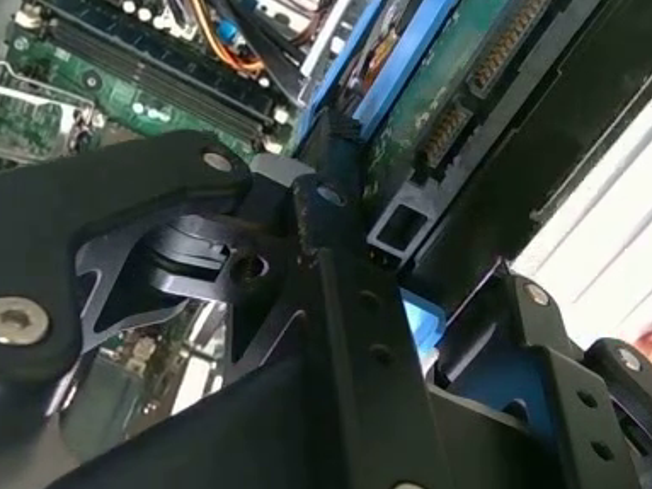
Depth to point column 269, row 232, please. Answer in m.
About 0.119 m
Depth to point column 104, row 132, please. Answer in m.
About 0.412 m
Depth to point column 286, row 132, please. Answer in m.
About 0.388 m
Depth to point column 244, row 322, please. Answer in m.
About 0.111 m
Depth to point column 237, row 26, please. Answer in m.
About 0.320 m
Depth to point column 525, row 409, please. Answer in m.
About 0.102 m
